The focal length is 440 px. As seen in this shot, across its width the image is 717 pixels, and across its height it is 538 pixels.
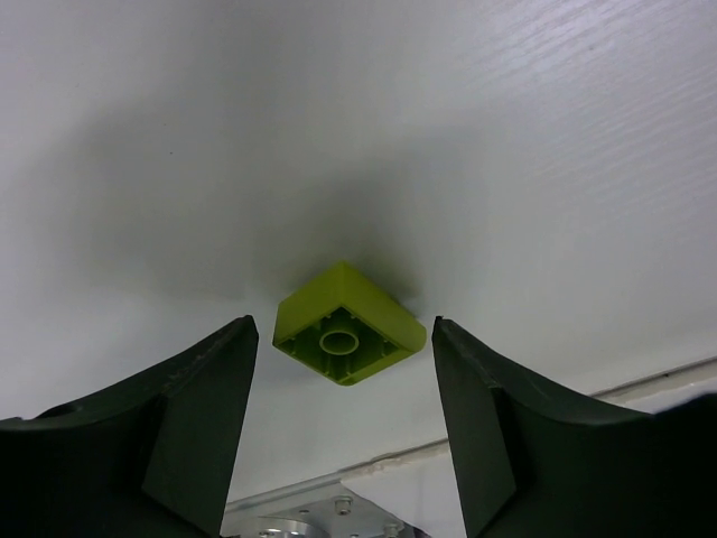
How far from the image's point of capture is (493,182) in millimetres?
131

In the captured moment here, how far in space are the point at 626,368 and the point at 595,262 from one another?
7.5 centimetres

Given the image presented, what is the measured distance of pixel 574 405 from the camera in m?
0.07

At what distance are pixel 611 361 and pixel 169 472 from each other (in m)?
0.18

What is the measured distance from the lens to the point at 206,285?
0.16 m

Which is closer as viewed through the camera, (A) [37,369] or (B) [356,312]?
(B) [356,312]

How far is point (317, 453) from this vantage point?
0.25 m

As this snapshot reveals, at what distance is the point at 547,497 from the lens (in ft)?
0.20

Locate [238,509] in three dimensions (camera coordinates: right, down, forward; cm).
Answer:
(-8.4, 16.2, 29.5)

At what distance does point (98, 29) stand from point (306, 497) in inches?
10.49

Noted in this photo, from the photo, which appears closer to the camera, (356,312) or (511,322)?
(356,312)

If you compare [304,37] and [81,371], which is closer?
[304,37]

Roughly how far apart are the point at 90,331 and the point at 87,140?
8.7 cm

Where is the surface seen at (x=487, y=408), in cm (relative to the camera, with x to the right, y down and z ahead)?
(2.4, 2.7, 8.4)

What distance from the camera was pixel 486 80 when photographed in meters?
0.11

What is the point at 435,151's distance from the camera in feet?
0.41

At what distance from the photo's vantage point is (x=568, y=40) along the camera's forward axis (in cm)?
10.4

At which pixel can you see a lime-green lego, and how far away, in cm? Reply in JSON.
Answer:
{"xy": [347, 325], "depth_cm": 14.4}
